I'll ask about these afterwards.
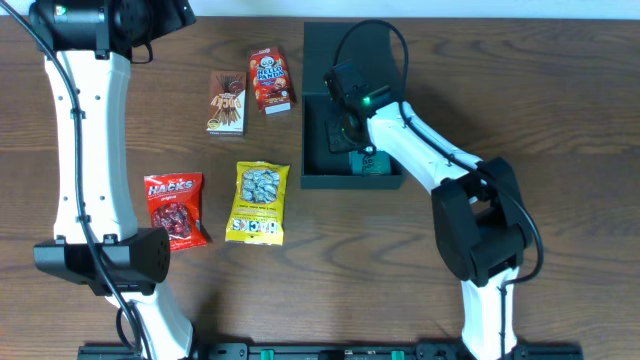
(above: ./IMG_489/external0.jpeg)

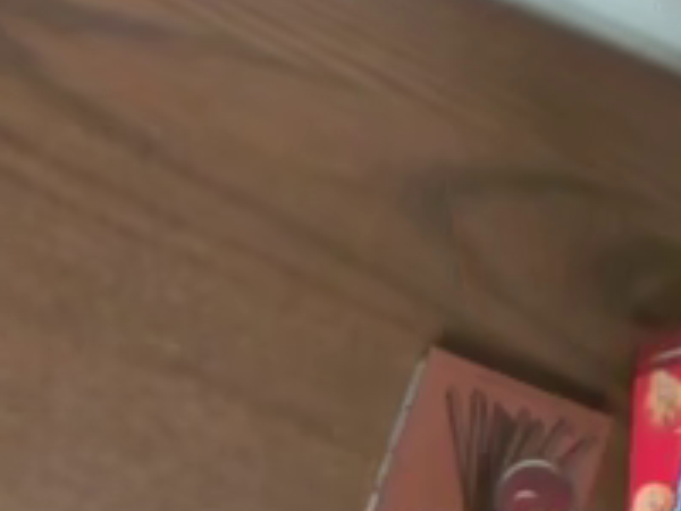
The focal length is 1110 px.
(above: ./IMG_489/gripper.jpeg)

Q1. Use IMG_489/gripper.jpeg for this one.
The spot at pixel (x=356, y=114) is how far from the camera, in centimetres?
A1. 48.0 centimetres.

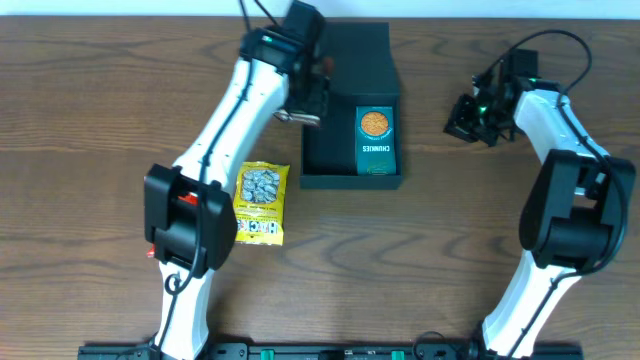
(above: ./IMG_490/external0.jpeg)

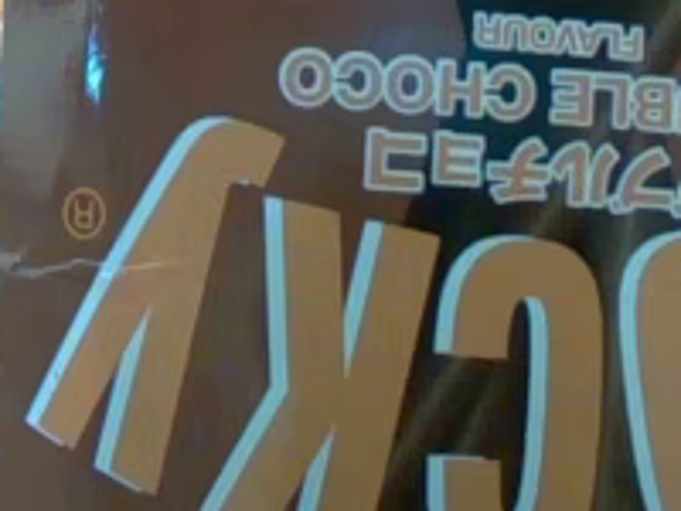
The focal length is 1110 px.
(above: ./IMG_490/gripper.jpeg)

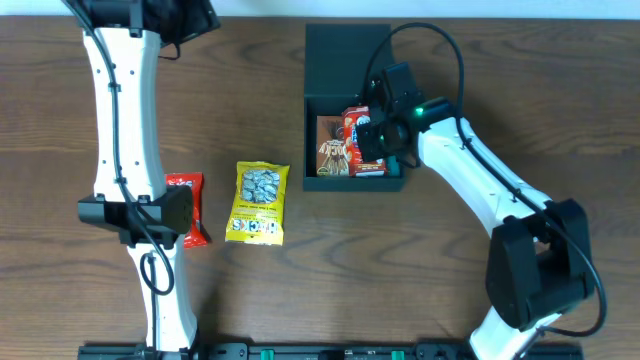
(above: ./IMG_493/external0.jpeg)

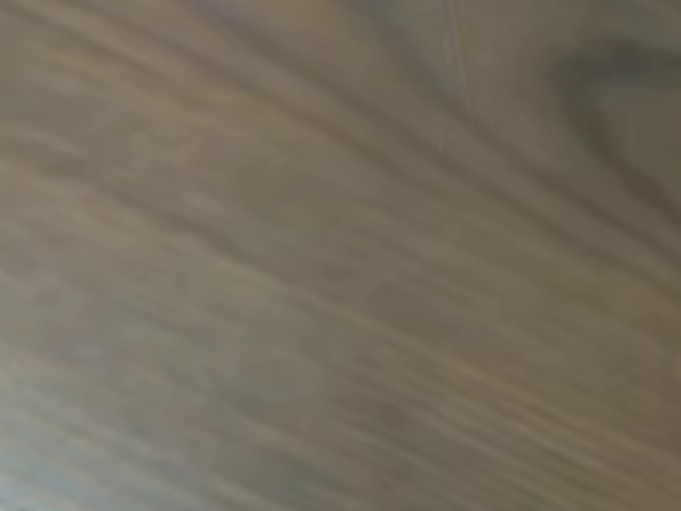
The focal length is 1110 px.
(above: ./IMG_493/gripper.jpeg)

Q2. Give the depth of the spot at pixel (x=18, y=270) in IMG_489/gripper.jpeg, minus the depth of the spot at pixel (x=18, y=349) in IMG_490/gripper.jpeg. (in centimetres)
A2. 37.7 centimetres.

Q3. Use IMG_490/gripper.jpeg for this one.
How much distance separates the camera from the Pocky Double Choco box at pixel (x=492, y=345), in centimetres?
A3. 6.9 centimetres.

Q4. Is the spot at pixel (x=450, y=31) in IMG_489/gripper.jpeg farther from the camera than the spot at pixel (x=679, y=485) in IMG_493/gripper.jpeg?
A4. Yes.

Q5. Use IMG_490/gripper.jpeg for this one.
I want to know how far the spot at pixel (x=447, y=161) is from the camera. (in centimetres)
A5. 7.0 centimetres.

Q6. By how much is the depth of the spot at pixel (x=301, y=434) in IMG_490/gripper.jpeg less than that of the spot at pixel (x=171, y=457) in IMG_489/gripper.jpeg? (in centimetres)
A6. 36.0 centimetres.

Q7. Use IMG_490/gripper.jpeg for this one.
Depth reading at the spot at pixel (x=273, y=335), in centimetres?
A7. 7.0 centimetres.

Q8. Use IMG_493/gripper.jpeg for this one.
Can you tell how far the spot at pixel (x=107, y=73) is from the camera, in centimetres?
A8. 39.8 centimetres.

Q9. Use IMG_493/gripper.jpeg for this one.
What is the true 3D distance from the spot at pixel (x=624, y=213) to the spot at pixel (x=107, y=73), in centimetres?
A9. 19.2 centimetres.

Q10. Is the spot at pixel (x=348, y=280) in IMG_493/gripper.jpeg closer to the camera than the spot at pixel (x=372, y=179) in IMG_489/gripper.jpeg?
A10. Yes.

